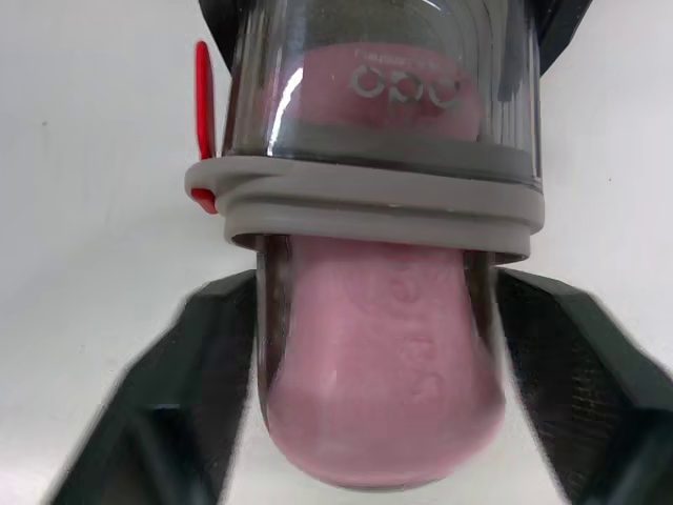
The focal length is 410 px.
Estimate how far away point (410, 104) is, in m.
0.074
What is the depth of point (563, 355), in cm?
7.1
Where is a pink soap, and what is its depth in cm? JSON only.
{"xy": [379, 367], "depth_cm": 7.7}
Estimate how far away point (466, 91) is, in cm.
7.8
